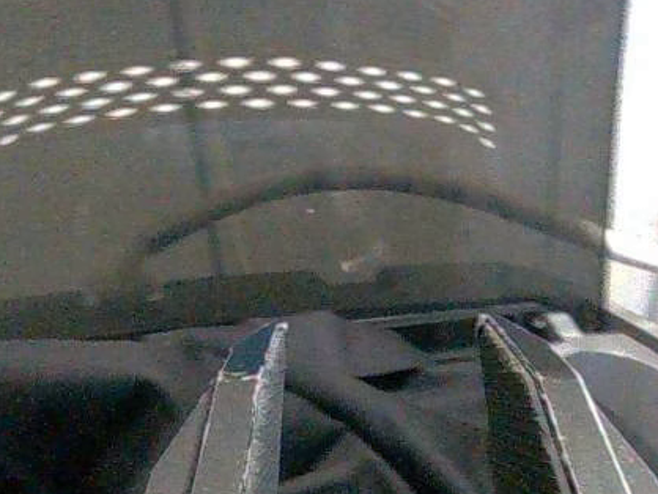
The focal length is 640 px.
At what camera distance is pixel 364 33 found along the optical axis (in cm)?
34.5

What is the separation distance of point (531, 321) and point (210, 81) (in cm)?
23.1

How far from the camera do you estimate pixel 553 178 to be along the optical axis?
400mm

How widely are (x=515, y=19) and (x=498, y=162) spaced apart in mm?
81

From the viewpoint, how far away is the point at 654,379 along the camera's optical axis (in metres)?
0.347

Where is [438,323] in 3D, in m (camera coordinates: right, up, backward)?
(0.063, -0.044, -0.372)

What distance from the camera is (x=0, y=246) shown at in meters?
0.321

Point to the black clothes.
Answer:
[30,433]

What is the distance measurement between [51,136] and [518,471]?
295 mm

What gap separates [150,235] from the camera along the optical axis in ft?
1.123

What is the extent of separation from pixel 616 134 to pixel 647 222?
30.2 cm

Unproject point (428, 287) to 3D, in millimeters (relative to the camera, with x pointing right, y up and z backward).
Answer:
(61, -25, -399)

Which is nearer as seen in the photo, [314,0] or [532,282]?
[314,0]

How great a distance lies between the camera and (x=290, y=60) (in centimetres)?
33.8

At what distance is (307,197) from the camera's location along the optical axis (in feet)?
1.189

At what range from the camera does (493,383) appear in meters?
0.101
